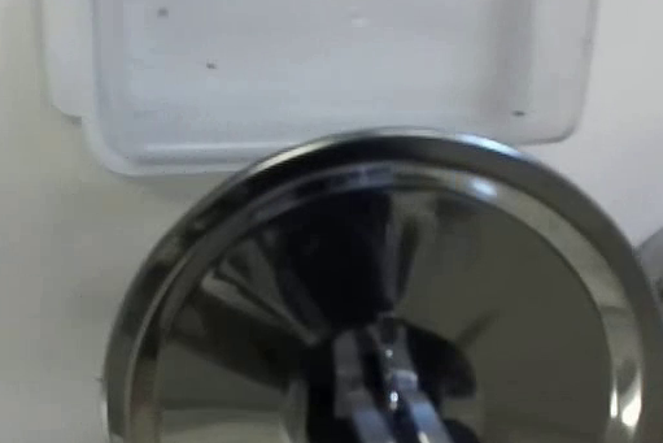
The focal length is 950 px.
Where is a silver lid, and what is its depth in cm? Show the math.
Location: (417, 227)
Edge pixels: (109, 344), (661, 320)
Apparent span = sqrt((661 - 109)^2 + (344 - 320)^2) = 553 px
Real span: about 10.2 cm
Depth = focal length * real span / apparent span = 950 * 10.2 / 553 = 17.5 cm
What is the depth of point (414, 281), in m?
0.174
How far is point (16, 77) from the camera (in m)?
0.340
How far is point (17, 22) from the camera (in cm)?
33.3
